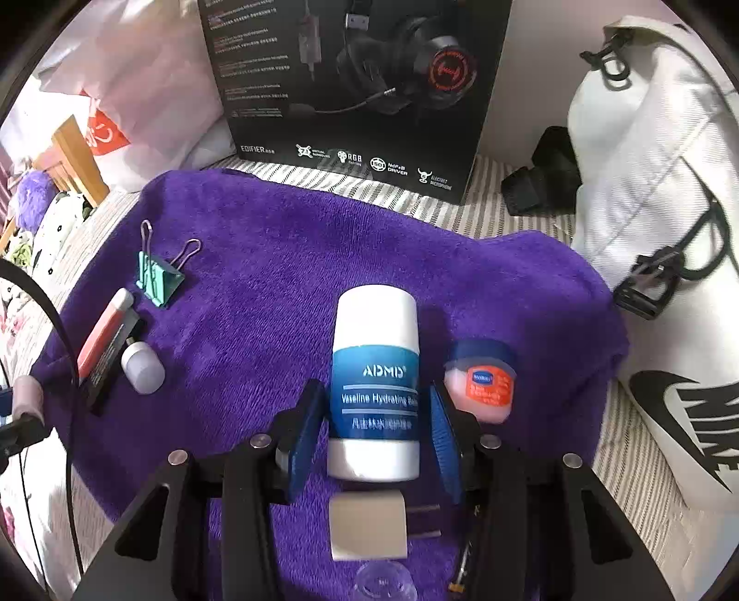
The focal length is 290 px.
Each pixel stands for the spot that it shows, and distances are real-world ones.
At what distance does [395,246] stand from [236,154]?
0.699ft

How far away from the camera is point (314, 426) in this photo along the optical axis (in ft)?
0.308

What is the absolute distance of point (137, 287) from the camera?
155mm

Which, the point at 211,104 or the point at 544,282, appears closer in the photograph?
the point at 544,282

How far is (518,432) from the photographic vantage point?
117 millimetres

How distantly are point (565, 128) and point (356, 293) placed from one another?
236 mm

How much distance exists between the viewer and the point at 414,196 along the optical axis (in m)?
0.197

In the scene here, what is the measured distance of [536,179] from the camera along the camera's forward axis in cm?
17.8

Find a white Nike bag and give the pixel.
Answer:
(661, 259)

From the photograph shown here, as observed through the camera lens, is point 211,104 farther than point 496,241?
Yes

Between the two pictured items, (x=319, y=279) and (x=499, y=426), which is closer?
(x=499, y=426)

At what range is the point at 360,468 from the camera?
0.086 m

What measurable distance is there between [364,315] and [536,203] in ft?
0.554

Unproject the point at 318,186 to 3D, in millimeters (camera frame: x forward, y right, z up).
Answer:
(200, -44, 99)

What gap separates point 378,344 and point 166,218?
0.199 m

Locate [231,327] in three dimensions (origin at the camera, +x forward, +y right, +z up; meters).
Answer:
(0.143, -0.080, -0.007)

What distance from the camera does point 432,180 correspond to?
0.595 ft

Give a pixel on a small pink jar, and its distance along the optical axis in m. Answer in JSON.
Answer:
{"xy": [483, 383], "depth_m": 0.111}

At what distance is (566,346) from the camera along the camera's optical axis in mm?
115

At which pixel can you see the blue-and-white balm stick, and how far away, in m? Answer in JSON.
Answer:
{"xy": [374, 383], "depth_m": 0.098}
